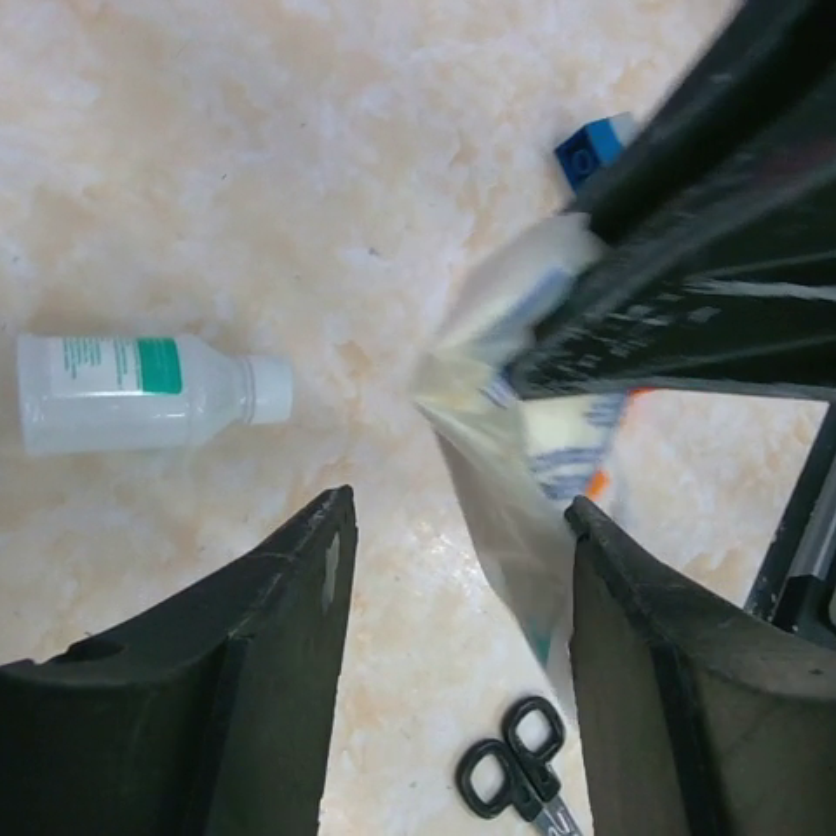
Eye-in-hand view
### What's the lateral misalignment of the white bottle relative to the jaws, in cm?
left 12.1 centimetres

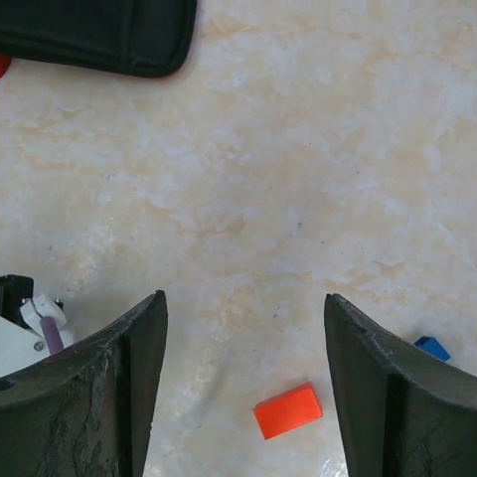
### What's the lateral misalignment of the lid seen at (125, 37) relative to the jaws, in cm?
left 12.0 centimetres

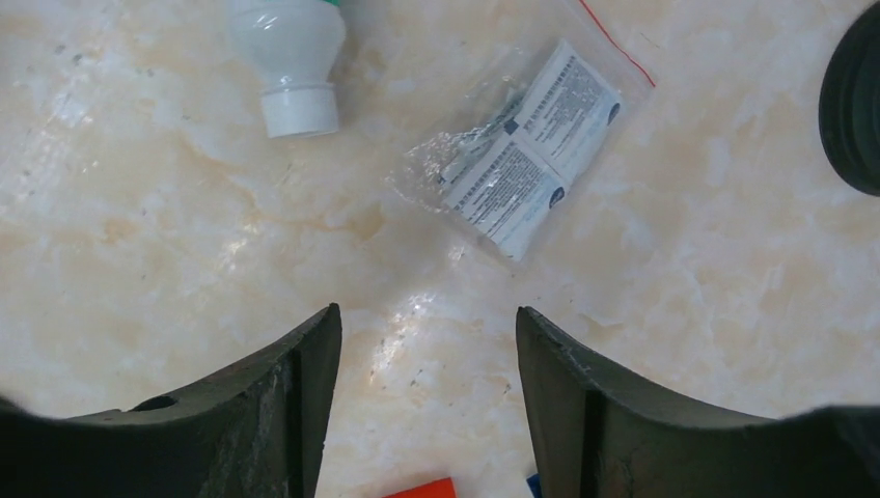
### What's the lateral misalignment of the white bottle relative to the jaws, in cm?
left 5.0 centimetres

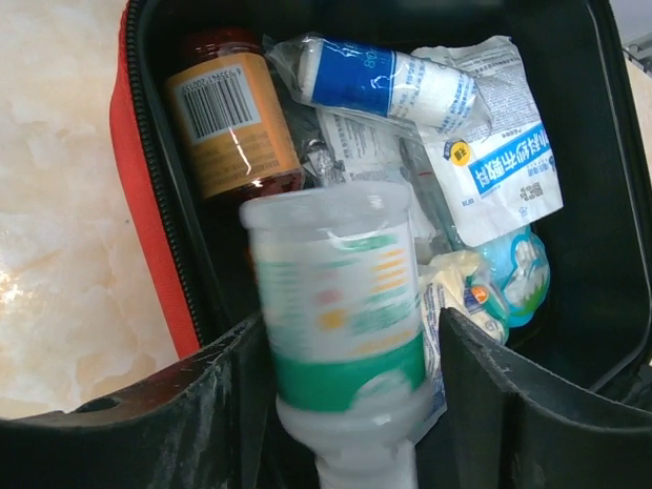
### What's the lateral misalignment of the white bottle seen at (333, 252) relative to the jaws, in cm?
left 0.4 centimetres

